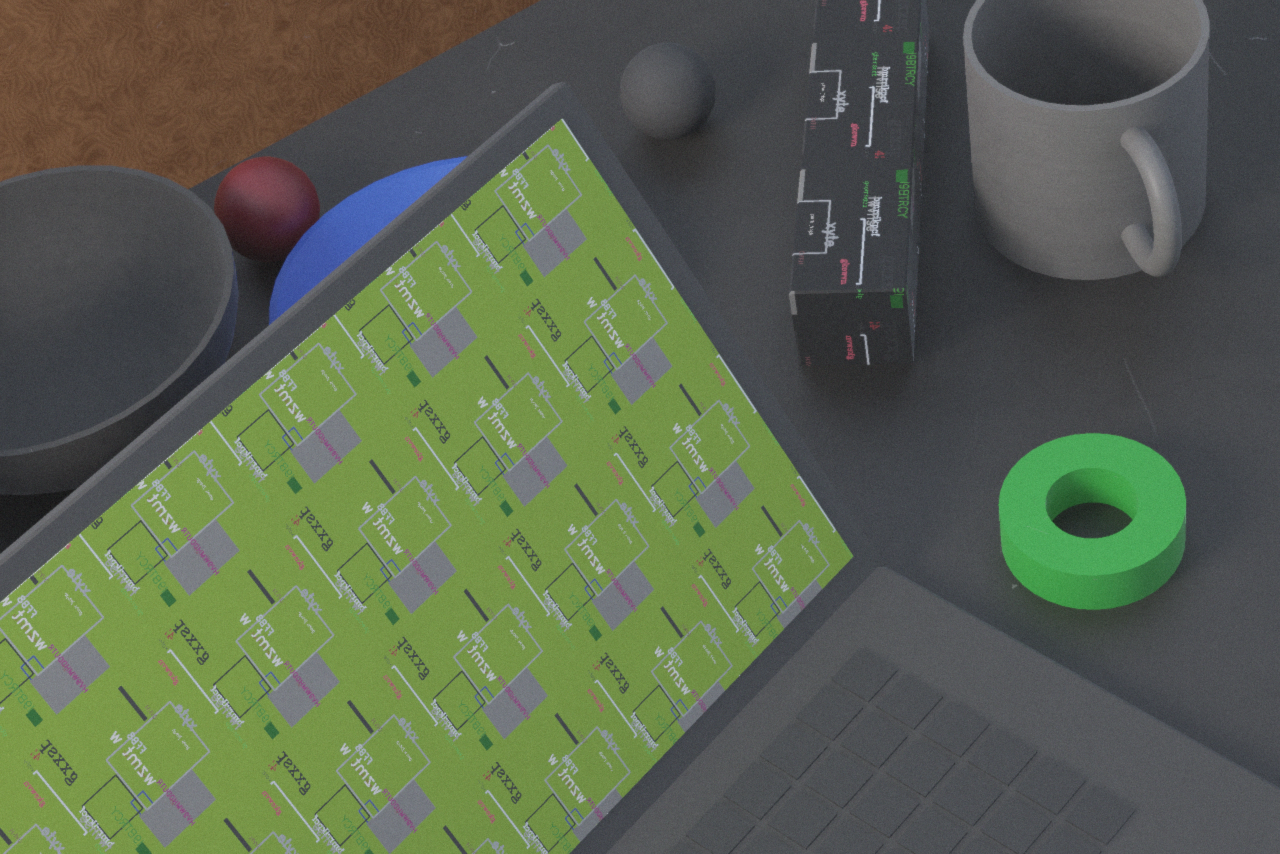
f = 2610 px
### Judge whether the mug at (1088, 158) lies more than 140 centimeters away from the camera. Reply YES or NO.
NO

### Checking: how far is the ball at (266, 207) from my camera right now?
104.5 centimeters

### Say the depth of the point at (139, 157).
144.9 centimeters

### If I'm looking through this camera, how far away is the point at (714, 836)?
84.5 centimeters

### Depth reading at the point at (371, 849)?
80.2 centimeters

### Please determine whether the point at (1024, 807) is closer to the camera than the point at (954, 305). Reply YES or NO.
YES

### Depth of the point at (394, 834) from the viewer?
80.6 centimeters

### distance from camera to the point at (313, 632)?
79.3 centimeters

